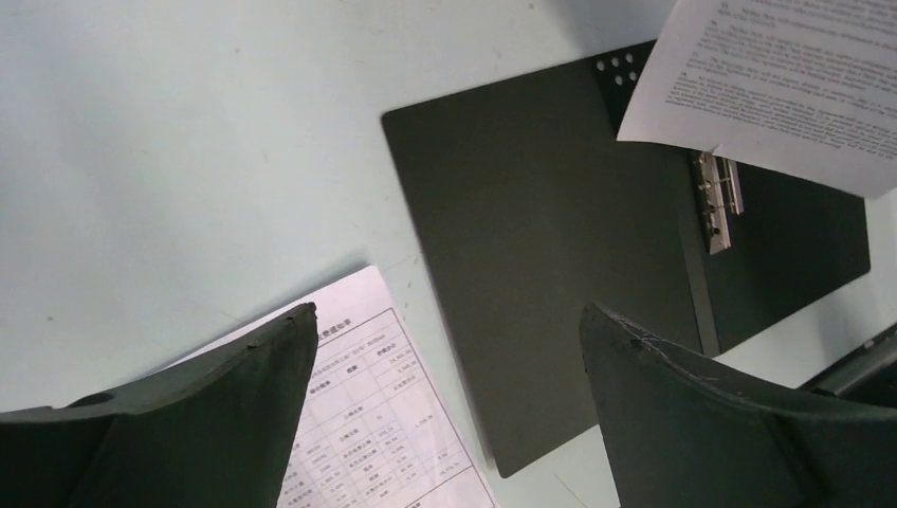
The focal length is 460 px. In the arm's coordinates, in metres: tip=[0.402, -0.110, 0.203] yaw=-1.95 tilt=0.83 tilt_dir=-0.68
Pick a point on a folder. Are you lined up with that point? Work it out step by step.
Folder: at (550, 275)
Going straight down, the gripper lands at: (368, 258)
Offset right in the picture ~ 0.150 m
Offset up in the picture ~ -0.020 m
Picture right, in the arm's axes = (cos(yaw), sin(yaw)) = (cos(-1.95), sin(-1.95)) = (-0.370, -0.929)
Picture up, in the arm's axes = (-sin(yaw), cos(yaw)) = (0.929, -0.370)
Move = offset right * picture right + offset up * picture up = 0.150 * (-0.370, -0.929) + (-0.020) * (0.929, -0.370) = (-0.074, -0.132) m
Target = tip + move = (0.402, -0.110) + (-0.074, -0.132) = (0.328, -0.242) m
Length of the move = sqrt((-0.074)**2 + (-0.132)**2) = 0.151 m
Lined up (within 0.02 m)? 0.151 >= 0.02, so no
